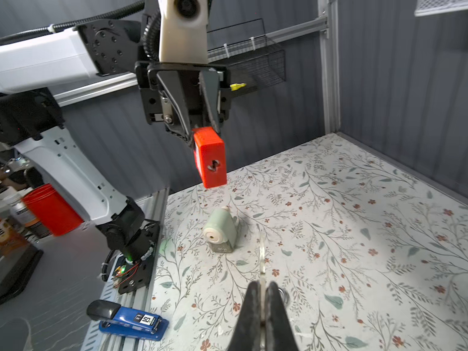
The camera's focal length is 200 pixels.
Operator: Looking at the blue stapler @ (124, 321), how wide is it? Answer in m.
Robot: It's about 0.054 m across.
Operator: How far does the camera sit from the blue stapler @ (124, 321)? Answer in m.
Robot: Somewhere near 0.369 m.
